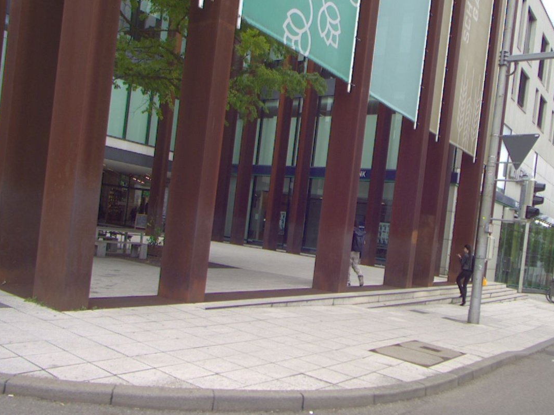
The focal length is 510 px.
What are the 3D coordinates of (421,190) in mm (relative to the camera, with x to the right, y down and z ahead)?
(4209, -469, 14515)

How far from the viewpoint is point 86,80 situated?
671cm

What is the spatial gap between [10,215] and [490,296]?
15560 millimetres

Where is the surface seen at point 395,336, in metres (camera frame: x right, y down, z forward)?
(1.84, 1.93, 7.68)

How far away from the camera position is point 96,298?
25.1 feet

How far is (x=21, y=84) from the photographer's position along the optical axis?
811 centimetres

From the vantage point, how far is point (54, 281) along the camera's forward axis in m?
6.75

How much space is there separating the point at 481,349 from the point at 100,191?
601 centimetres

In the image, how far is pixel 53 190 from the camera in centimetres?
693

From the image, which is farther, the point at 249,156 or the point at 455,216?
the point at 249,156

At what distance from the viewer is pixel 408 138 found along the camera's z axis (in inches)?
581

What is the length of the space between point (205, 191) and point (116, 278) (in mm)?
3312

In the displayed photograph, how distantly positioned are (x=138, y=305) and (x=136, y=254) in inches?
331

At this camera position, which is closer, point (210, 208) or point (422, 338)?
point (422, 338)

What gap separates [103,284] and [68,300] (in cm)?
261

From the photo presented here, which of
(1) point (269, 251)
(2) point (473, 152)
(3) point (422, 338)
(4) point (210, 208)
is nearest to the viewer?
(3) point (422, 338)

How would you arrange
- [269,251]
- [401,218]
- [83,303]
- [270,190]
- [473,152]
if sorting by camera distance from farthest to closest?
[270,190], [269,251], [473,152], [401,218], [83,303]

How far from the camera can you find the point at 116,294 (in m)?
8.29

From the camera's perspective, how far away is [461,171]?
1877 cm

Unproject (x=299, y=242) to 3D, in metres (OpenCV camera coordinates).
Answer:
(1.17, 1.74, 25.95)

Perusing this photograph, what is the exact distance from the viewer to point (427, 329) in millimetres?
9092

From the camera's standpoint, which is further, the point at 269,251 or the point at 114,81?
the point at 269,251

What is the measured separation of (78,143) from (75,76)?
870 millimetres
